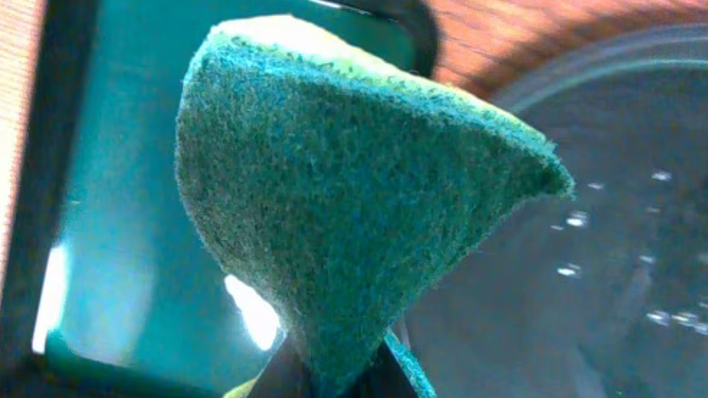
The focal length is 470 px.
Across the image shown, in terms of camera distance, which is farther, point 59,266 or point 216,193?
point 59,266

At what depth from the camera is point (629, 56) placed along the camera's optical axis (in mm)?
266

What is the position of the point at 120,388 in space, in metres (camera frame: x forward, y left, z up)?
(0.291, 0.148, -0.120)

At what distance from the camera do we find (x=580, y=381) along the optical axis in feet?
0.987

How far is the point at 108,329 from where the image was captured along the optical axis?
28.3 cm

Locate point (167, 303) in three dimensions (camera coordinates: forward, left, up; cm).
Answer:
(28.2, 11.4, -6.4)

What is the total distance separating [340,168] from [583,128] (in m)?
0.243

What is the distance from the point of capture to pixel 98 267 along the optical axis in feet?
0.904

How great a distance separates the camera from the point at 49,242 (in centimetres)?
27.1

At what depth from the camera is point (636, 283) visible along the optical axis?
11.40 inches

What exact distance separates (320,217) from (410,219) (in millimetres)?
14

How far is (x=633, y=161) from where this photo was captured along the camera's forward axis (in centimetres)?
27.5

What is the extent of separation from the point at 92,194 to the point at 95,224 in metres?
0.018

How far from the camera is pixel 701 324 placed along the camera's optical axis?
0.296 metres

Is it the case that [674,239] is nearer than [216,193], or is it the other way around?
[216,193]

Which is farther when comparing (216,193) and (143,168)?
(143,168)

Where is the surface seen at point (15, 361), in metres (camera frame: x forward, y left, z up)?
(0.280, 0.210, -0.101)

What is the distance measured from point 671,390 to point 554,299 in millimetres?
99

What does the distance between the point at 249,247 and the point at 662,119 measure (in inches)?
10.96

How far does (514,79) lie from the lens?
269 millimetres

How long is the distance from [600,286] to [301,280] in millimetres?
269
